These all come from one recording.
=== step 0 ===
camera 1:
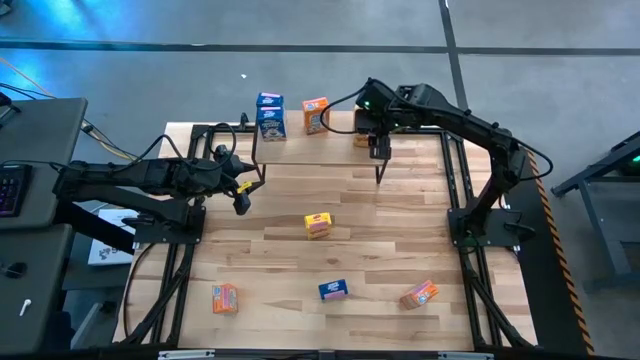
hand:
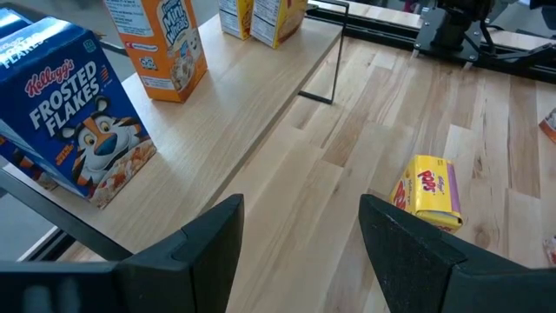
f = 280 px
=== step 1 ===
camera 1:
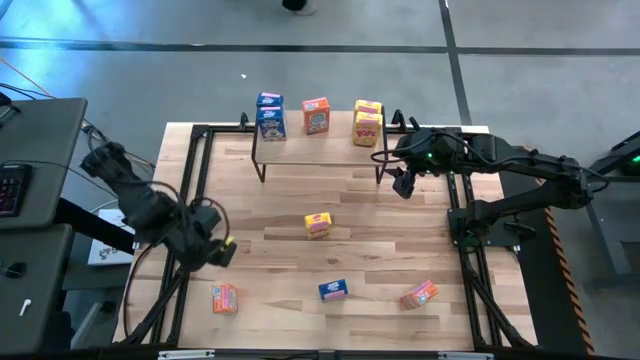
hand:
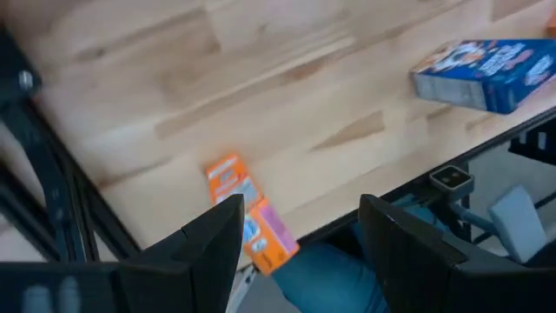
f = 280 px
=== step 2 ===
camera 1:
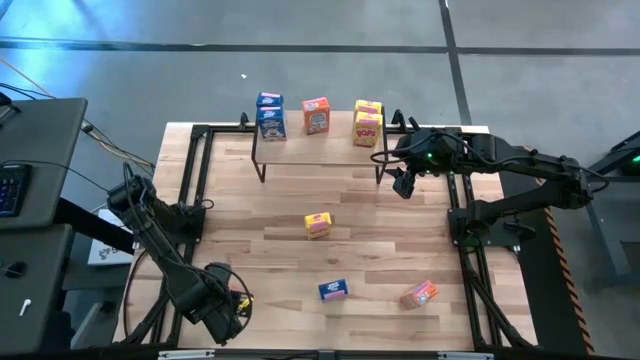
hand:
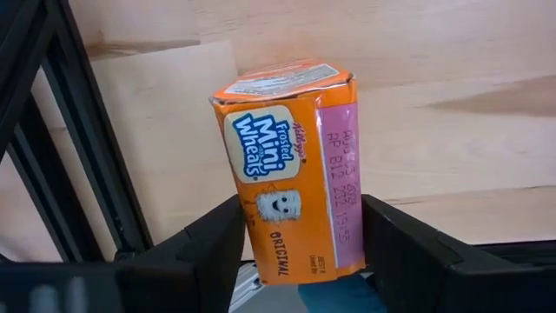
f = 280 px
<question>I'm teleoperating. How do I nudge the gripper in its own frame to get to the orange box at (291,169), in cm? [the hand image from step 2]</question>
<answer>0.7 centimeters left / 2.4 centimeters up / 2.0 centimeters back</answer>
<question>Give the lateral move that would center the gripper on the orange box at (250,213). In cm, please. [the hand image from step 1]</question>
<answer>3.5 centimeters left</answer>
